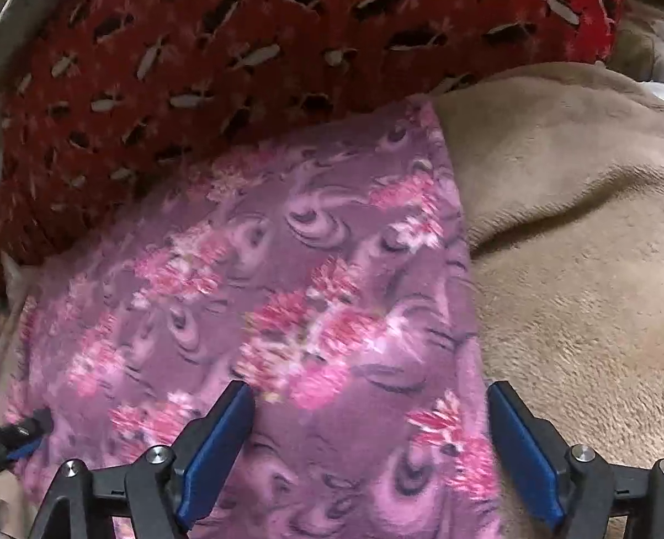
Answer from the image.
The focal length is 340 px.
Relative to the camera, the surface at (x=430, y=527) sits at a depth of 0.075 meters.
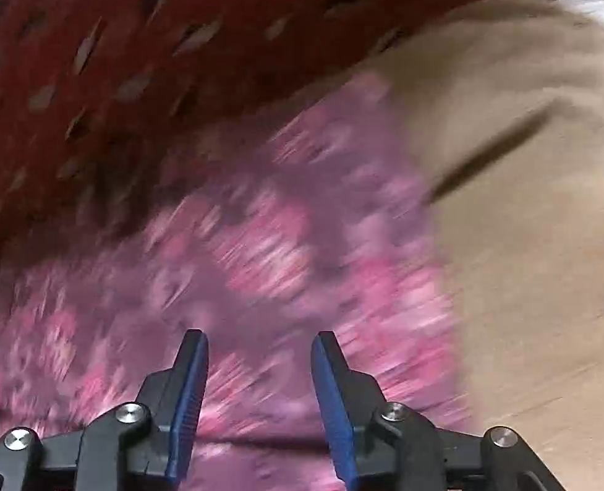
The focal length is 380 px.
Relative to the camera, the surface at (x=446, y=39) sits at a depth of 0.226 meters.
